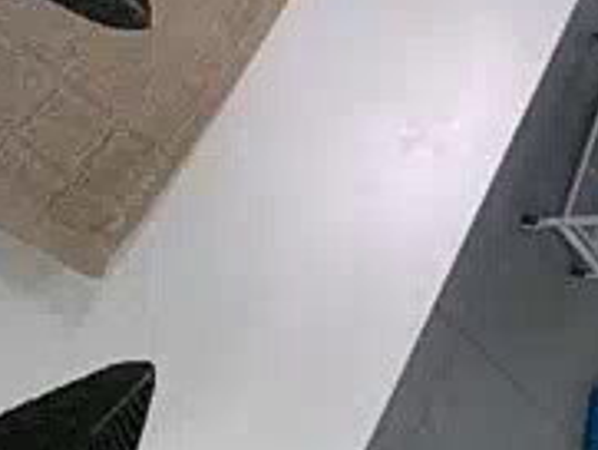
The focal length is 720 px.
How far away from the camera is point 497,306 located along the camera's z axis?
1695 mm

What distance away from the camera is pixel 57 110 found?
1.082 feet

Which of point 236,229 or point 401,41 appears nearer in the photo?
point 236,229

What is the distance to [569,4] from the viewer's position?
53.2cm

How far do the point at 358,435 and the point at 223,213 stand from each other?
14.3 centimetres

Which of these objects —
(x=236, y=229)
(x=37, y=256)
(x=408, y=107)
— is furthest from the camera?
(x=408, y=107)

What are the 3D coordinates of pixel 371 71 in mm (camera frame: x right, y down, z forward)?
(44, -92, 424)

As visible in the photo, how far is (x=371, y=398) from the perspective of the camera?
40.4cm

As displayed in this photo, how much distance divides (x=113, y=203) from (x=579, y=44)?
1908 millimetres

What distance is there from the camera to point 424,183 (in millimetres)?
438

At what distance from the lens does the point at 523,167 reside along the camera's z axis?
1.774 meters

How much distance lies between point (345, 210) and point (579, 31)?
5.964ft

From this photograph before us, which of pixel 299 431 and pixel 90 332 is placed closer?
pixel 90 332

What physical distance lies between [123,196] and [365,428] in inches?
7.08

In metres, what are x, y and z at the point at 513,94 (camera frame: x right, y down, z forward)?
(0.152, -0.093, 0.489)

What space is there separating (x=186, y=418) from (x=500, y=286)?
1460 mm

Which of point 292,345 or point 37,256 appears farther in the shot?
point 292,345

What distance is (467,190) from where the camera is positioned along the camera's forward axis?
0.458m

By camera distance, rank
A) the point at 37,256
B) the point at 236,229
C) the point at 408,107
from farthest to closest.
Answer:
the point at 408,107 → the point at 236,229 → the point at 37,256

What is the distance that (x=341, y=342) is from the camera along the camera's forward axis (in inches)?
15.66

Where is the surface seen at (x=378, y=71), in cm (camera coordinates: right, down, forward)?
(4.8, -9.2, 42.5)

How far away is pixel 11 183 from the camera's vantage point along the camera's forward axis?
316mm

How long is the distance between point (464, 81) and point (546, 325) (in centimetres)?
148.5
